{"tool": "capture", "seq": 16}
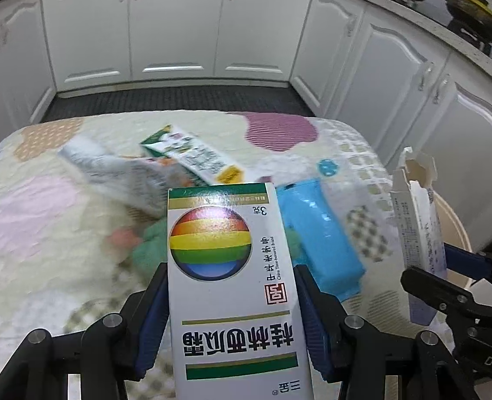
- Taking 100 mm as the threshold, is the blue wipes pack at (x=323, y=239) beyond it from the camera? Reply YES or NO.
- YES.
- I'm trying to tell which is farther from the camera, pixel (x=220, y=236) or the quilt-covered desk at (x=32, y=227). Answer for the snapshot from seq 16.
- The quilt-covered desk at (x=32, y=227).
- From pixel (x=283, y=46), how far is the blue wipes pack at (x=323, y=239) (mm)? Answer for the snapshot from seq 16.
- Approx. 1428 mm.
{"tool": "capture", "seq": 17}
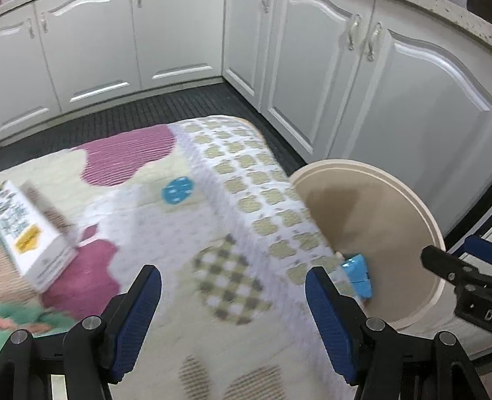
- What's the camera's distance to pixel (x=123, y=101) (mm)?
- Approx. 1262 mm.
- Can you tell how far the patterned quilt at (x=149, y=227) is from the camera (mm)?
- Approx. 217 mm.
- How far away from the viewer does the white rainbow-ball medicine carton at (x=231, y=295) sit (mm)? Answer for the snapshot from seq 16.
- Approx. 96 mm.
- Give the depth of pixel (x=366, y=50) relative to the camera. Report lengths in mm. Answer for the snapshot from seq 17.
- Approx. 553 mm.
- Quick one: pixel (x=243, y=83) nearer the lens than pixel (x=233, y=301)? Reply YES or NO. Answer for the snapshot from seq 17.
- NO.
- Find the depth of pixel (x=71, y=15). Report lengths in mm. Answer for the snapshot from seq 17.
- Approx. 782 mm.
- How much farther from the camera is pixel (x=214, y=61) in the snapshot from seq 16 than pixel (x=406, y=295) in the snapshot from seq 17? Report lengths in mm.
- 971 mm.
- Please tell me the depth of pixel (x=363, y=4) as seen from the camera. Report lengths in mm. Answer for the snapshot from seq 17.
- Approx. 487 mm.
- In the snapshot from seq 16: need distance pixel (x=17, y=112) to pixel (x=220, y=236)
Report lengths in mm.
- Approx. 1163 mm.
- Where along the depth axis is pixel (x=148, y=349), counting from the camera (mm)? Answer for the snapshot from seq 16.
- Approx. 72 mm.
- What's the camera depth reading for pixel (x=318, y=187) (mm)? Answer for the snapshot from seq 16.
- Approx. 271 mm.
